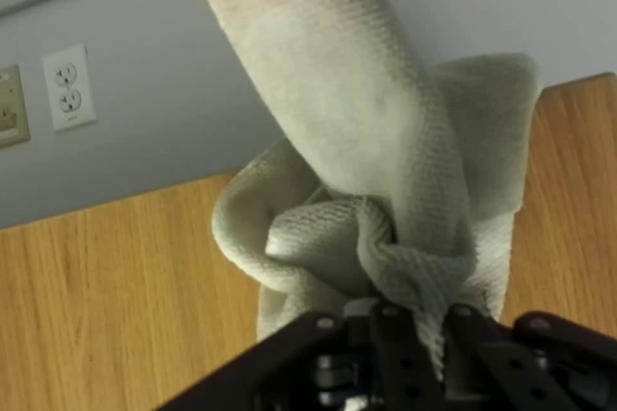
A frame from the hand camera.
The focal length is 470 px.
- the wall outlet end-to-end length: 12 cm
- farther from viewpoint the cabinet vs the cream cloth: the cabinet
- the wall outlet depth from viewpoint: 68 cm
